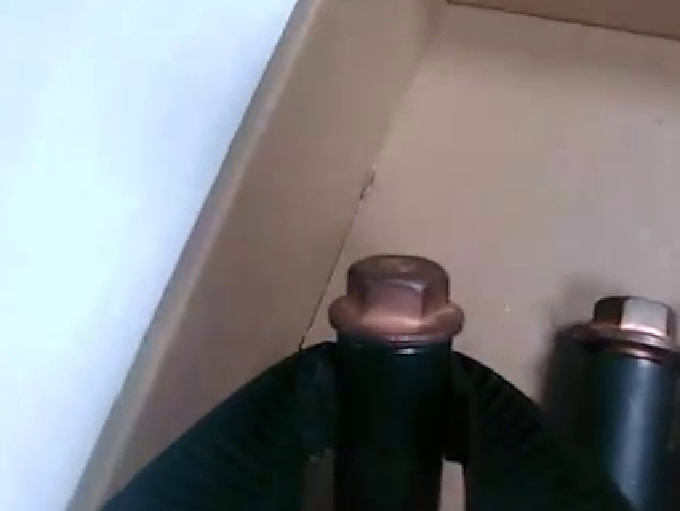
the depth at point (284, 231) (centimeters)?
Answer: 15.1 centimeters
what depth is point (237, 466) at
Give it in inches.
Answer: 4.0 inches
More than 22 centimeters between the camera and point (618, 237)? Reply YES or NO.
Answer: NO
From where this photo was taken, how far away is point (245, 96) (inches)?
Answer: 7.9 inches
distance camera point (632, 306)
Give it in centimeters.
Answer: 13.2 centimeters
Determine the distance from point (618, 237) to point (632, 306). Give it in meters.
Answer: 0.025 meters
